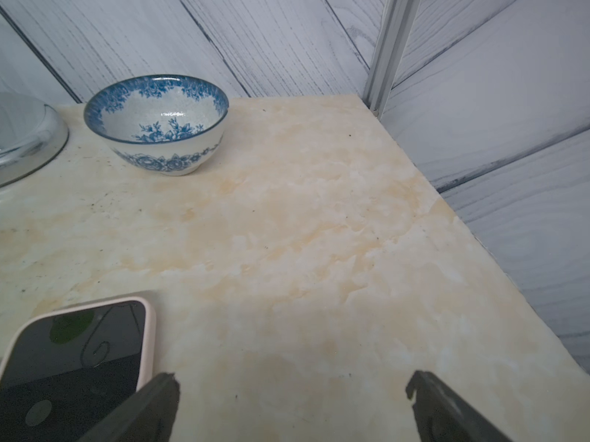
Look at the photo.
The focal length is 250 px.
[request] How far away does the point at (x=471, y=132) sit from the point where this was shot in cm? Roughly is fine. Number only.
[reply] 30
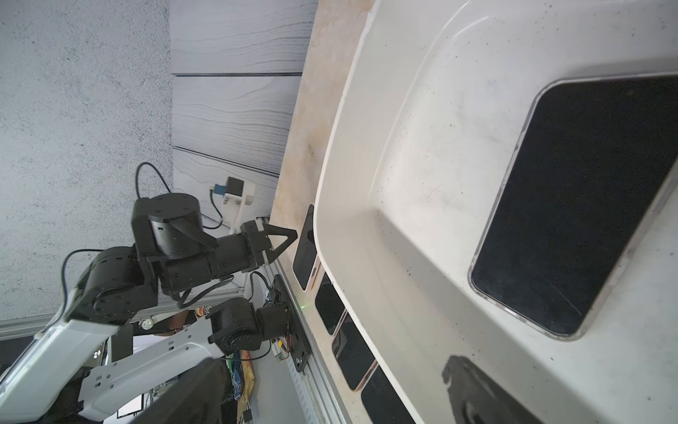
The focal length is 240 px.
[request] How far away does the point at (x=275, y=111) sit from the point where this was shot in cm? Roughly is fine. Number only.
[reply] 54
